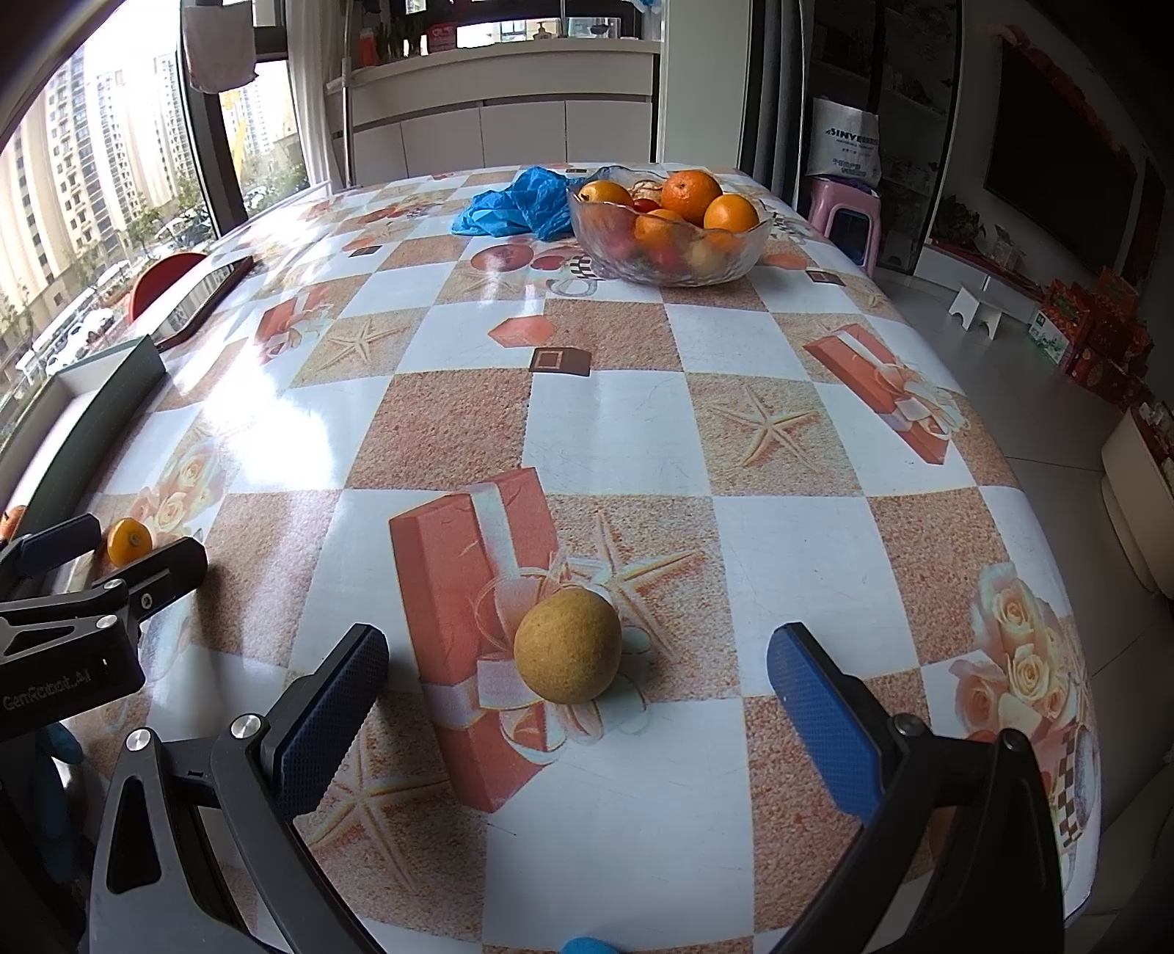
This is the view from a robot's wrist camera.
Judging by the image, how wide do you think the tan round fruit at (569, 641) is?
around 24 mm
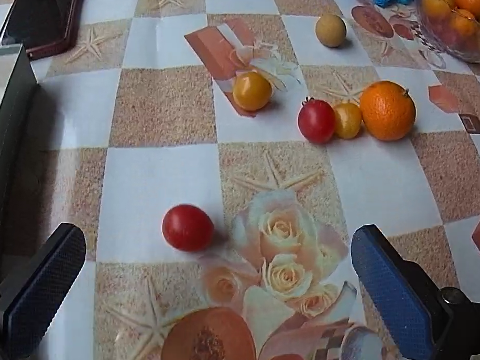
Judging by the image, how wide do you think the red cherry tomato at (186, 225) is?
around 23 mm
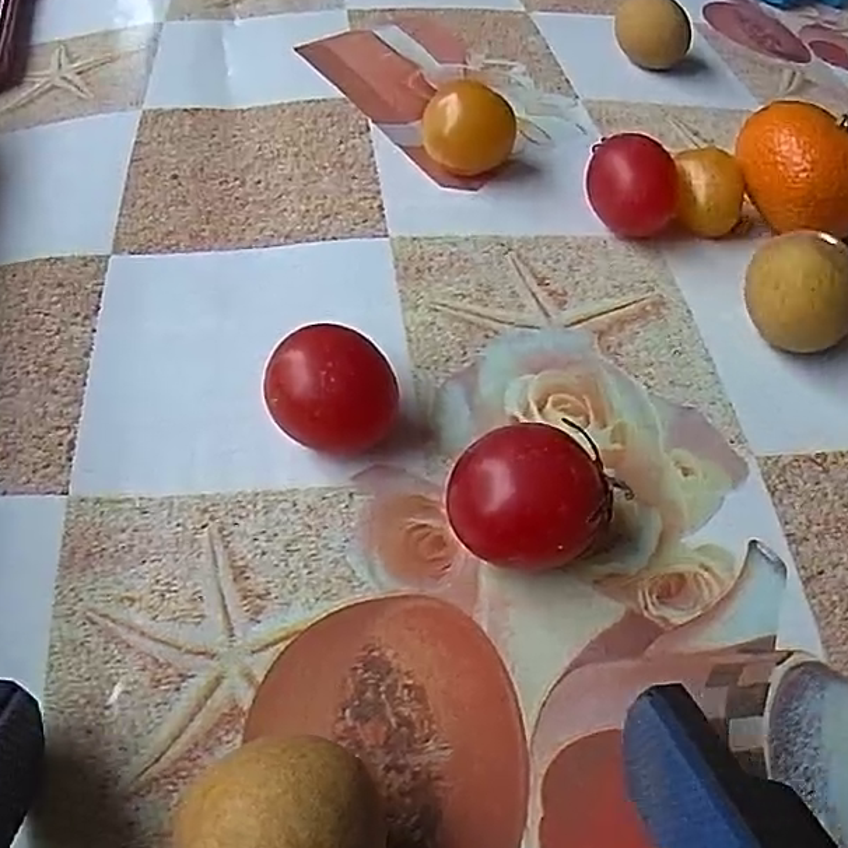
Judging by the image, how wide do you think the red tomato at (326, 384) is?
around 23 mm
